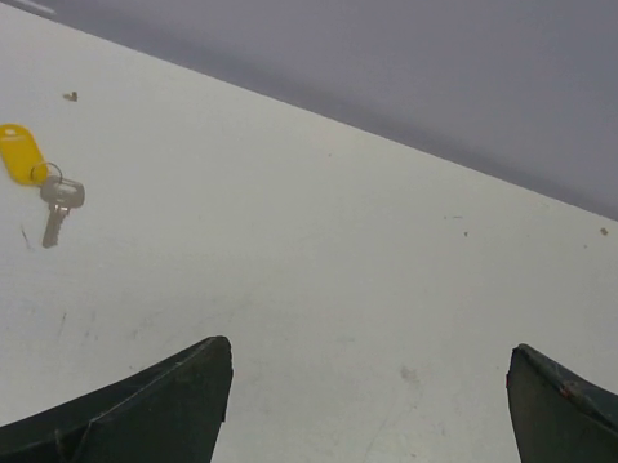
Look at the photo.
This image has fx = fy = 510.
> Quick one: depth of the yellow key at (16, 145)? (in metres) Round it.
0.34 metres
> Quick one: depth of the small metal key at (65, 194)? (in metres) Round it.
0.34 metres
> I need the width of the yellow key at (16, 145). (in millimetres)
23 millimetres
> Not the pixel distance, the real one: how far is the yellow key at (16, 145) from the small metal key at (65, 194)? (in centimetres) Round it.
4 centimetres
